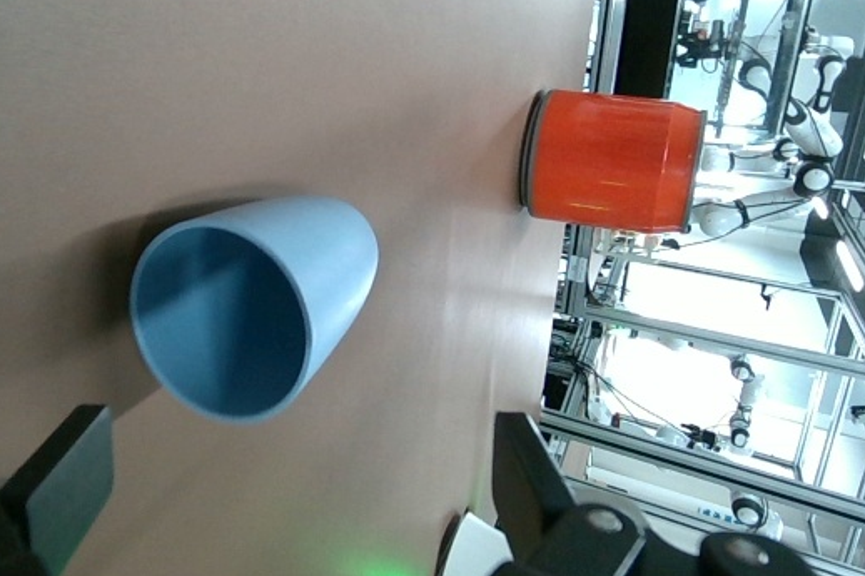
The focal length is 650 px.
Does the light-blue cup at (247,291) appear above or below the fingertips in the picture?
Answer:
above
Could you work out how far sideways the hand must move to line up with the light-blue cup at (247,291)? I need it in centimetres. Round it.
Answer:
left by 3 cm
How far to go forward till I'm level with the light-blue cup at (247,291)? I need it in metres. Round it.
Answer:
0.12 m
